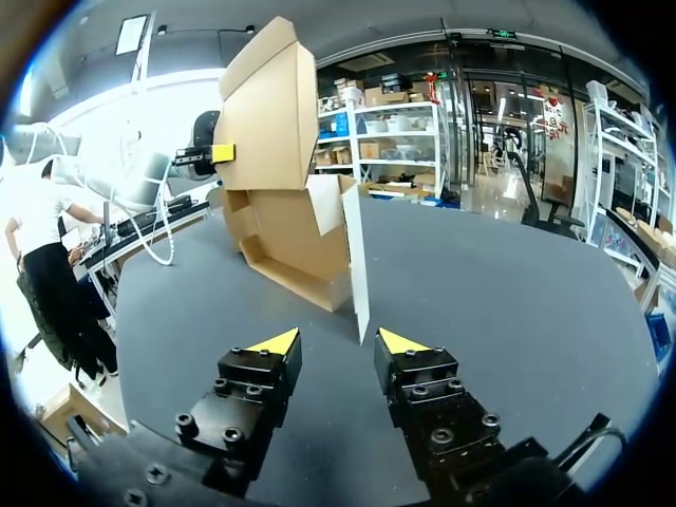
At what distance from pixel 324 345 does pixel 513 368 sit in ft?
0.58

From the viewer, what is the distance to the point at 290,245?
30.2cm

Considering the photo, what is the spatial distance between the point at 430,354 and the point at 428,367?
10 mm

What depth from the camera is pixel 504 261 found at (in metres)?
0.28

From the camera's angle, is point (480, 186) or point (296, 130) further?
point (480, 186)

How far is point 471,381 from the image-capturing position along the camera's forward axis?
133mm

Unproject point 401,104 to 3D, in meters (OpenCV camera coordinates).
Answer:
(0.703, -1.719, 2.061)

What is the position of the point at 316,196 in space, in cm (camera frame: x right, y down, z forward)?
(-2.0, -4.7, 18.0)

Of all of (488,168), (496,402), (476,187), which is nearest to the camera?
(496,402)

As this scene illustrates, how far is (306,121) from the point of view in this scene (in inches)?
5.72

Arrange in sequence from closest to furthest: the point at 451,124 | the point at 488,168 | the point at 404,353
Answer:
the point at 404,353, the point at 451,124, the point at 488,168

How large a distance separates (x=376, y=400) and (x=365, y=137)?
3.01m

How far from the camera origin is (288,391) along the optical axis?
0.280 ft

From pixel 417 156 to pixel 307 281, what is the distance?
2634 millimetres

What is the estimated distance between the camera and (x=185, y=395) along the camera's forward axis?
13.4 cm

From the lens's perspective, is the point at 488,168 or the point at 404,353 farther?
the point at 488,168

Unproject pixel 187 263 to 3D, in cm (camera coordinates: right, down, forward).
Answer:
(-31.9, 2.0, 38.5)

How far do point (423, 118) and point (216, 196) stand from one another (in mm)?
2384

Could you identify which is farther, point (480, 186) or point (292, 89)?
point (480, 186)

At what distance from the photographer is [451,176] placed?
89.80 inches

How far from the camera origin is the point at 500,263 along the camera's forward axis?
0.27 metres

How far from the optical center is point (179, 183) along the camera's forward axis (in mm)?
2223

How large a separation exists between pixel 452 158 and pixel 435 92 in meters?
0.82
